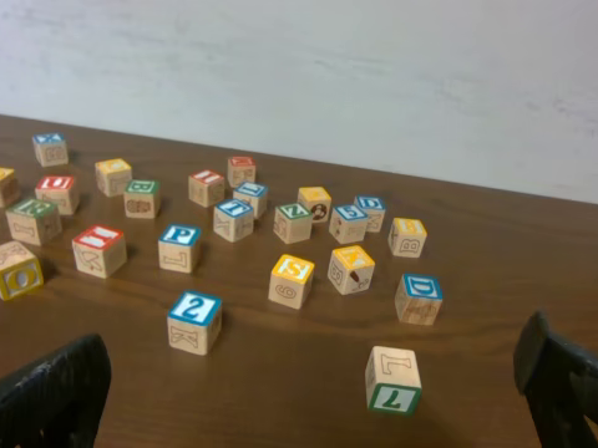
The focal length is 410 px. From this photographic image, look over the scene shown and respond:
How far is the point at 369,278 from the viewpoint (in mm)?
367

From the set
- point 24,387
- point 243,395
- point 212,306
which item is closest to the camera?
point 24,387

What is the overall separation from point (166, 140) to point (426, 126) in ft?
1.273

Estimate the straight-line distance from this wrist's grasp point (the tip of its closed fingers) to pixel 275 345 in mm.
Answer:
223

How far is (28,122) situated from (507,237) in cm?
70.2

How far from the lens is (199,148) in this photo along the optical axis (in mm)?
602

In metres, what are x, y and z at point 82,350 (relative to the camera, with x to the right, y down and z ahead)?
(-0.045, 0.027, 0.086)

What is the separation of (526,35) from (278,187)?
0.375m

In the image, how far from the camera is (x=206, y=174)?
1.524 feet

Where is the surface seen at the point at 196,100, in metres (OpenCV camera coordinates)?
(-0.147, -0.178, 0.584)

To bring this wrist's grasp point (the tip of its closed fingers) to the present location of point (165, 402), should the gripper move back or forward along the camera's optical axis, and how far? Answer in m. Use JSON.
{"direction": "forward", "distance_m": 0.165}

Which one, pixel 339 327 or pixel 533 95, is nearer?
pixel 339 327

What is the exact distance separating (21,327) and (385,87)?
48.9 centimetres

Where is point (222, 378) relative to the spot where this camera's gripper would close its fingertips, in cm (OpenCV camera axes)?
(-5.5, 7.2, 18.5)

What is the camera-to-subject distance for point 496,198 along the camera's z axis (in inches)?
23.21

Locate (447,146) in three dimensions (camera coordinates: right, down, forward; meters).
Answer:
(0.220, -0.115, 0.591)

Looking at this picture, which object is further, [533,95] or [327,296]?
[533,95]

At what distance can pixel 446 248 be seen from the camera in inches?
17.94

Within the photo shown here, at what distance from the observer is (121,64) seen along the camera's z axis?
565 millimetres

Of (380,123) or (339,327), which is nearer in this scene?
(339,327)

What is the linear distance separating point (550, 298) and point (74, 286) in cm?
44.6

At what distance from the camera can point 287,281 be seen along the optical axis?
331 mm

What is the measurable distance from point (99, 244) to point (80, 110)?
0.365m

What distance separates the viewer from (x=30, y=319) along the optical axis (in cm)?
30.4

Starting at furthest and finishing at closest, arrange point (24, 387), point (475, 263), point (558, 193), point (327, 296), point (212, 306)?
point (558, 193) → point (475, 263) → point (327, 296) → point (212, 306) → point (24, 387)

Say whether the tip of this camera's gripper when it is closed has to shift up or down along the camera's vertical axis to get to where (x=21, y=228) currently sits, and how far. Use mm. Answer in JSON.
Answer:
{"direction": "up", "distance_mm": 31}

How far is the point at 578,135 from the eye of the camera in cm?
56.8
